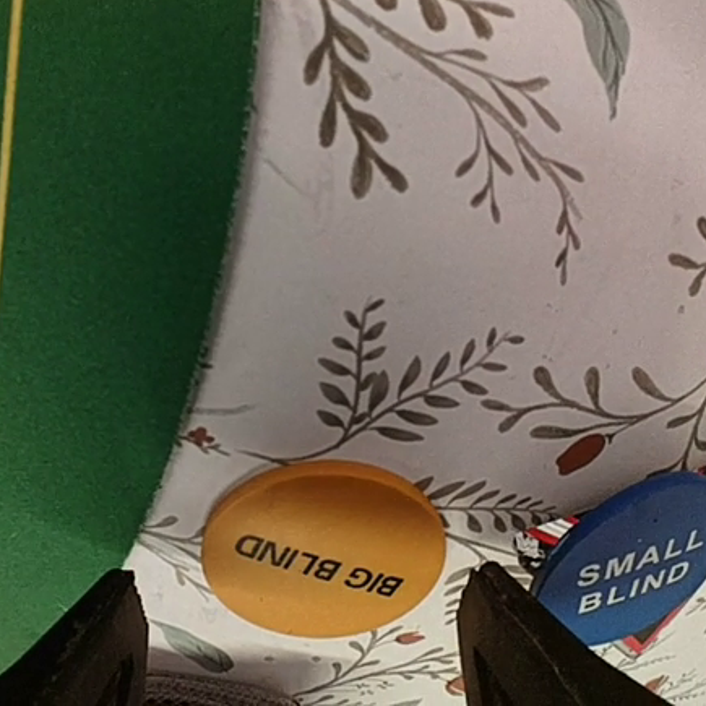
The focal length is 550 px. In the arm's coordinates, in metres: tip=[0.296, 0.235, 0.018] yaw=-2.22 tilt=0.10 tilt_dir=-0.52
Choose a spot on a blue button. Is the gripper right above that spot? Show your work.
Blue button: pixel (643, 551)
Where the gripper would land: (302, 572)
Offset right in the picture ≈ 0.066 m
Offset up in the picture ≈ 0.005 m
Picture right, in the arm's axes = (cos(yaw), sin(yaw)) = (cos(-2.22), sin(-2.22)) = (-0.605, -0.797)
Picture up, in the arm's axes = (-sin(yaw), cos(yaw)) = (0.797, -0.605)
Move = offset right · picture right + offset up · picture up = 0.066 · (-0.605, -0.797) + 0.005 · (0.797, -0.605) = (-0.036, -0.056) m
Target = tip + move = (0.296, 0.235) + (-0.036, -0.056) = (0.260, 0.179) m
Length of the move = √((-0.036)² + (-0.056)²) = 0.067 m
Lined up (within 0.02 m)? 0.067 ≥ 0.02, so no
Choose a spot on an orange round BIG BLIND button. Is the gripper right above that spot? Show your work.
Orange round BIG BLIND button: pixel (322, 551)
Where the gripper would land: (302, 572)
Offset right in the picture ≈ 0.004 m
Offset up in the picture ≈ 0.005 m
Picture right, in the arm's axes = (cos(yaw), sin(yaw)) = (cos(-2.22), sin(-2.22)) = (-0.605, -0.797)
Picture up, in the arm's axes = (-sin(yaw), cos(yaw)) = (0.797, -0.605)
Move = offset right · picture right + offset up · picture up = 0.004 · (-0.605, -0.797) + 0.005 · (0.797, -0.605) = (0.002, -0.006) m
Target = tip + move = (0.296, 0.235) + (0.002, -0.006) = (0.298, 0.229) m
Length of the move = √(0.002² + (-0.006)²) = 0.006 m
Lined up (within 0.02 m)? 0.006 < 0.02, so yes
